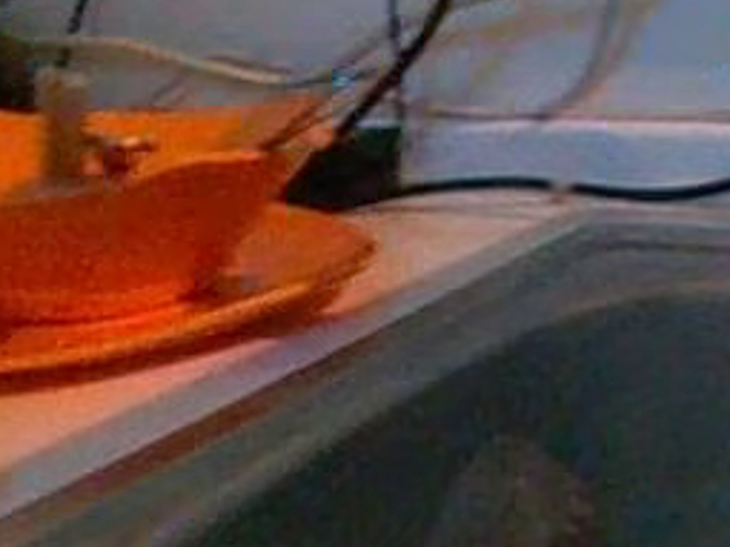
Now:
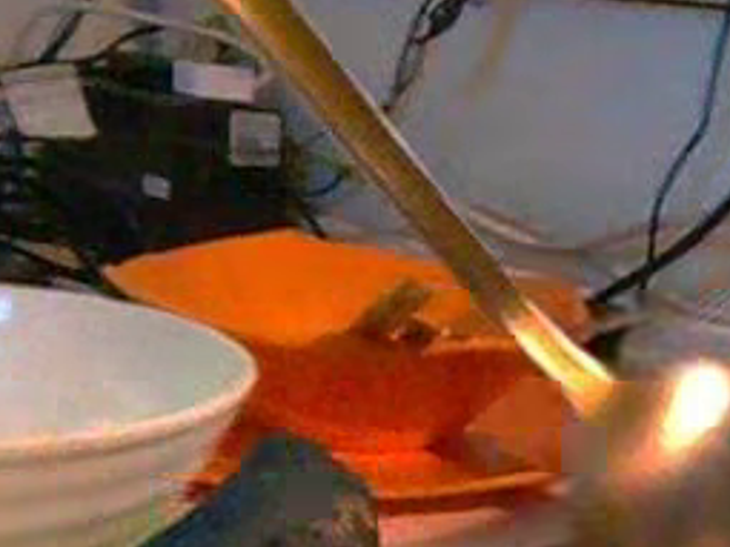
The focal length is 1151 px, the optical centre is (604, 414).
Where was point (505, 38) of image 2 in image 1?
out of view
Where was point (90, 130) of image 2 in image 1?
out of view
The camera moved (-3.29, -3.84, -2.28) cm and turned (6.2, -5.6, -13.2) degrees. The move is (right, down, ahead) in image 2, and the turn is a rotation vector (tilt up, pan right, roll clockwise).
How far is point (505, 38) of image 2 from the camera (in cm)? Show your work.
Same point in image 1: out of view, so can't triangulate
Depth ≈ 65.9 cm
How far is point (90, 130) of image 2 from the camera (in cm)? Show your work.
Same point in image 1: out of view, so can't triangulate
Depth ≈ 70.5 cm
